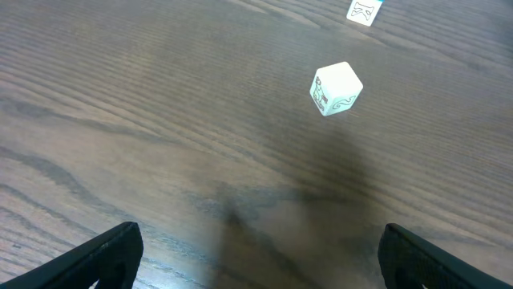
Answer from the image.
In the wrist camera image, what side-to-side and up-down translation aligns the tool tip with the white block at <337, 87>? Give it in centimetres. 6 cm right / 2 cm up.
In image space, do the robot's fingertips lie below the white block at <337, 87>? Yes.
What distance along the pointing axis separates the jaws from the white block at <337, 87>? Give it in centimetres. Approx. 14 cm.
